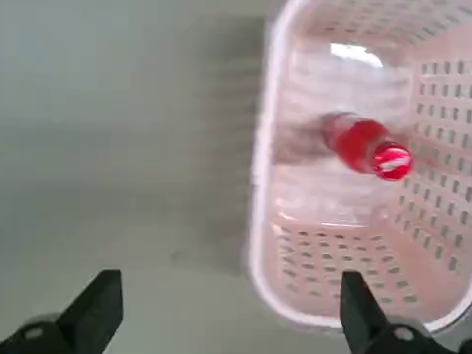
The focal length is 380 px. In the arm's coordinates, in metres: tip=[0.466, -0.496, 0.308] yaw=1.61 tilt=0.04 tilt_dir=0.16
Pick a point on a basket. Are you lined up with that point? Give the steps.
Basket: pixel (264, 199)
Where the gripper would land: (250, 152)
Gap right in the image ≈ 0.015 m
Gap up in the image ≈ -0.011 m
Image right, in the arm's axes = (cos(yaw), sin(yaw)) = (cos(1.61), sin(1.61)) = (-0.039, 0.999)
Image up, in the arm's axes = (-sin(yaw), cos(yaw)) = (-0.999, -0.039)
Move = gap right × image right + gap up × image up = 0.015 × (-0.039, 0.999) + (-0.011) × (-0.999, -0.039) = (0.010, 0.015) m
Target = tip + move = (0.466, -0.496) + (0.010, 0.015) = (0.476, -0.481) m
Length of the move = √(0.010² + 0.015²) = 0.018 m
Lined up (within 0.02 m)? 0.018 < 0.02, so yes
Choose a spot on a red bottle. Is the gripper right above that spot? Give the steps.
Red bottle: pixel (365, 144)
Where the gripper would land: (250, 152)
Gap right in the image ≈ 0.097 m
Gap up in the image ≈ 0.032 m
Image right, in the arm's axes = (cos(yaw), sin(yaw)) = (cos(1.61), sin(1.61)) = (-0.039, 0.999)
Image up, in the arm's axes = (-sin(yaw), cos(yaw)) = (-0.999, -0.039)
Move = gap right × image right + gap up × image up = 0.097 × (-0.039, 0.999) + 0.032 × (-0.999, -0.039) = (-0.036, 0.096) m
Target = tip + move = (0.466, -0.496) + (-0.036, 0.096) = (0.430, -0.400) m
Length of the move = √((-0.036)² + 0.096²) = 0.103 m
Lined up (within 0.02 m)? 0.103 ≥ 0.02, so no
